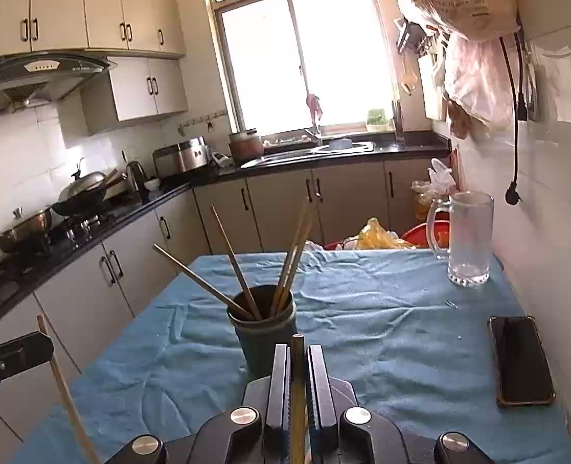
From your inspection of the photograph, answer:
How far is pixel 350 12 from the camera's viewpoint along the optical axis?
1706 mm

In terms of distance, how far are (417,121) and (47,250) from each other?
2.08 meters

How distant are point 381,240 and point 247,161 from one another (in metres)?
1.30

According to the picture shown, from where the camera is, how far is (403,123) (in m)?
1.77

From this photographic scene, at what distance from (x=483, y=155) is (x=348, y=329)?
0.78 m

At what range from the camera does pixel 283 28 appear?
1884 mm

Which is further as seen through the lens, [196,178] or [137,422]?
[196,178]

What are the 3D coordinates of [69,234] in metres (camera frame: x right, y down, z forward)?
(-0.935, -0.019, 1.129)

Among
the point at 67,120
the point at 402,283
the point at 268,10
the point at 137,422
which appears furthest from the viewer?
the point at 268,10

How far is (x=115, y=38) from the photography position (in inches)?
52.56

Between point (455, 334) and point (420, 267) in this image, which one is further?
point (420, 267)

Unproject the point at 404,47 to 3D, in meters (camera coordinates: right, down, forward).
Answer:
(0.655, -1.074, 1.477)

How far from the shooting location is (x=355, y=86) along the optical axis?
6.275ft

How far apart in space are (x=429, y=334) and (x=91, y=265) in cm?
120.3

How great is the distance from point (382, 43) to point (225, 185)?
1.35 meters

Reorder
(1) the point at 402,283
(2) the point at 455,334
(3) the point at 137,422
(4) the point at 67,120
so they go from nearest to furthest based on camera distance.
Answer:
(3) the point at 137,422 < (2) the point at 455,334 < (1) the point at 402,283 < (4) the point at 67,120

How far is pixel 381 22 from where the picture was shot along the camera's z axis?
63.26 inches

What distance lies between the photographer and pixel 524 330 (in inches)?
12.79

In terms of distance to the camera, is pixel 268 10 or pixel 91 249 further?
pixel 268 10

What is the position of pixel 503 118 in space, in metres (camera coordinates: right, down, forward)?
(0.473, -0.270, 0.540)

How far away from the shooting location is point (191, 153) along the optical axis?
5.701 ft

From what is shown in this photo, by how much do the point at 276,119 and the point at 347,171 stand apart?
35.99 inches

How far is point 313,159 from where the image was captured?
60.96 inches
